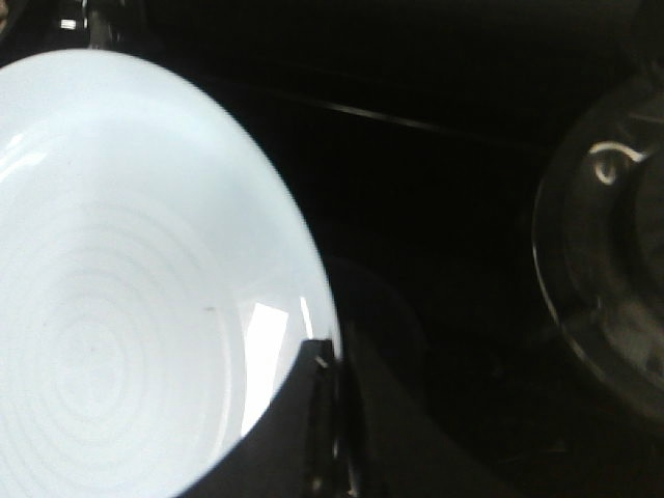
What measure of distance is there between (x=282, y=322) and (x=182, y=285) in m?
0.031

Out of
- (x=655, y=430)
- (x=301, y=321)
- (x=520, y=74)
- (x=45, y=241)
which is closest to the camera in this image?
(x=301, y=321)

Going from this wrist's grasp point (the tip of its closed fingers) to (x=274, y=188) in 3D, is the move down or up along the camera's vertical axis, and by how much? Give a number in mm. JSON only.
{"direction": "up", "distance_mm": 44}

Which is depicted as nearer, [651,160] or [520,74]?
[651,160]

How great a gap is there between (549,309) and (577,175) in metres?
0.062

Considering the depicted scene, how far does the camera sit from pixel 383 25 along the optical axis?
28.4cm

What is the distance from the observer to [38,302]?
0.492 ft

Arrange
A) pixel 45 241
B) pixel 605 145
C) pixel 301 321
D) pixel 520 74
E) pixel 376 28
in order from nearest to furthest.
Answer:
pixel 301 321 < pixel 45 241 < pixel 605 145 < pixel 520 74 < pixel 376 28

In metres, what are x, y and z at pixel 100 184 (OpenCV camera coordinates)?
(-0.065, -0.015, 0.146)

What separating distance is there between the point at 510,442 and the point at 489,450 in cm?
1.0

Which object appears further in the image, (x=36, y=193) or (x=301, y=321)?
(x=36, y=193)

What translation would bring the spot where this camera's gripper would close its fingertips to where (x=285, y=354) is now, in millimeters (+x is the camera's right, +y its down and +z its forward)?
(-14, -2, 13)

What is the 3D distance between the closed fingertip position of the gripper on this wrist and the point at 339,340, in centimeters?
1.2

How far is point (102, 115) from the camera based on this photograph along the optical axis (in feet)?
0.469

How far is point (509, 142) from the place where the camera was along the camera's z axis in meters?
0.255

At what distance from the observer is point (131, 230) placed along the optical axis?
0.145m

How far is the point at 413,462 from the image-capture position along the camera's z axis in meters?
0.068

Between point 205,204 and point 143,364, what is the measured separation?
0.155ft

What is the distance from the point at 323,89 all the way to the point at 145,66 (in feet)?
0.526

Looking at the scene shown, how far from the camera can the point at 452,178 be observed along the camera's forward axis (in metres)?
0.257

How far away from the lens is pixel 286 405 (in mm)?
84

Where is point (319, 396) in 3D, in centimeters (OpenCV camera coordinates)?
(-0.2, 2.7, 8.7)

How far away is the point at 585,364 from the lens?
224 millimetres

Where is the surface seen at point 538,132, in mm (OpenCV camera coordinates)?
(103, -51, 253)

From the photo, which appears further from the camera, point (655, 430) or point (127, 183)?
point (655, 430)

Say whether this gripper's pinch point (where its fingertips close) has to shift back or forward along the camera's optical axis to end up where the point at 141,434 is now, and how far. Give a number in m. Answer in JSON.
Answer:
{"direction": "forward", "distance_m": 0.023}

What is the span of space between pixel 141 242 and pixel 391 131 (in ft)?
0.534
